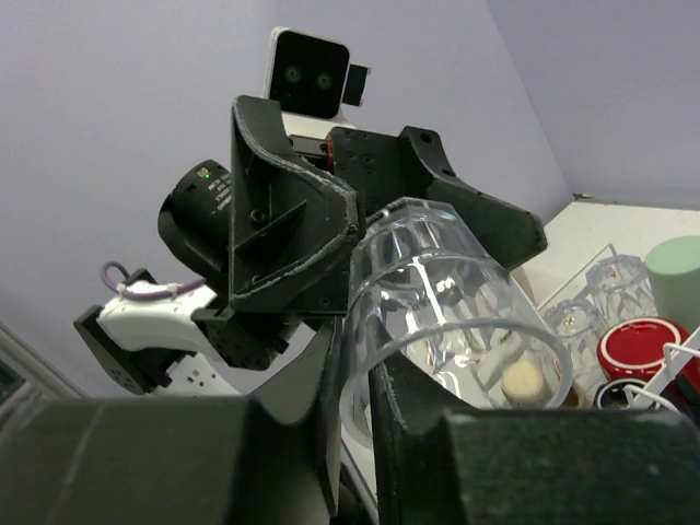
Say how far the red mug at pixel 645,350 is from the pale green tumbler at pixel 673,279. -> Close to 7.4 centimeters.
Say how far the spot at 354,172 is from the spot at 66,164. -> Close to 64.1 centimeters.
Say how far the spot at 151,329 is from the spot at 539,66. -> Close to 82.3 centimeters.
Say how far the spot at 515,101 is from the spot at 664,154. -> Close to 30.1 centimeters.
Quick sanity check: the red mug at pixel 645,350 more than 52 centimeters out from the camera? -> nope
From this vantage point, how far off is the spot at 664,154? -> Around 73.1 centimeters.
